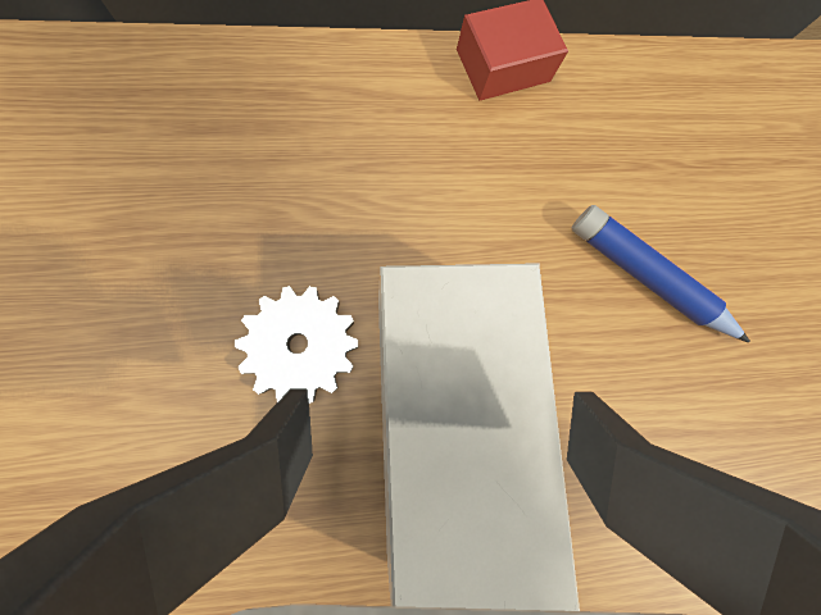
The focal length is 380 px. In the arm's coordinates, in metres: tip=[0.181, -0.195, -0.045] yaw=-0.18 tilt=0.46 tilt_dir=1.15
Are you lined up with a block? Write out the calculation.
Block: at (472, 441)
Going straight down, the gripper lands at: (431, 420)
Offset right in the image ≈ 0.013 m
Offset up in the image ≈ -0.006 m
Image right, in the arm's axes = (cos(yaw), sin(yaw)) = (cos(-0.18), sin(-0.18)) = (0.984, -0.179)
Image up, in the arm's axes = (-sin(yaw), cos(yaw)) = (0.179, 0.984)
Move = offset right × image right + offset up × image up = 0.013 × (0.984, -0.179) + (-0.006) × (0.179, 0.984) = (0.012, -0.008) m
New position = tip + move = (0.181, -0.195) + (0.012, -0.008) = (0.193, -0.203) m
Length of the move = √(0.012² + (-0.008)²) = 0.014 m
Lined up (within 0.02 m)? 0.014 < 0.02, so yes
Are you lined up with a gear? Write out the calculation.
Gear: at (280, 333)
Going straight down, the gripper lands at: (431, 420)
Offset right in the image ≈ -0.062 m
Offset up in the image ≈ 0.033 m
Image right, in the arm's axes = (cos(yaw), sin(yaw)) = (cos(-0.18), sin(-0.18)) = (0.984, -0.179)
Image up, in the arm's axes = (-sin(yaw), cos(yaw)) = (0.179, 0.984)
Move = offset right × image right + offset up × image up = -0.062 × (0.984, -0.179) + 0.033 × (0.179, 0.984) = (-0.055, 0.044) m
New position = tip + move = (0.181, -0.195) + (-0.055, 0.044) = (0.126, -0.151) m
Length of the move = √((-0.055)² + 0.044²) = 0.070 m
Lined up (within 0.02 m)? 0.070 ≥ 0.02, so no
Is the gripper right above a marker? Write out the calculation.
Marker: at (656, 272)
Going straight down, the gripper lands at: (431, 420)
Offset right in the image ≈ 0.115 m
Offset up in the image ≈ 0.067 m
Image right, in the arm's axes = (cos(yaw), sin(yaw)) = (cos(-0.18), sin(-0.18)) = (0.984, -0.179)
Image up, in the arm's axes = (-sin(yaw), cos(yaw)) = (0.179, 0.984)
Move = offset right × image right + offset up × image up = 0.115 × (0.984, -0.179) + 0.067 × (0.179, 0.984) = (0.125, 0.045) m
New position = tip + move = (0.181, -0.195) + (0.125, 0.045) = (0.306, -0.150) m
Length of the move = √(0.125² + 0.045²) = 0.133 m
Lined up (within 0.02 m)? 0.133 ≥ 0.02, so no
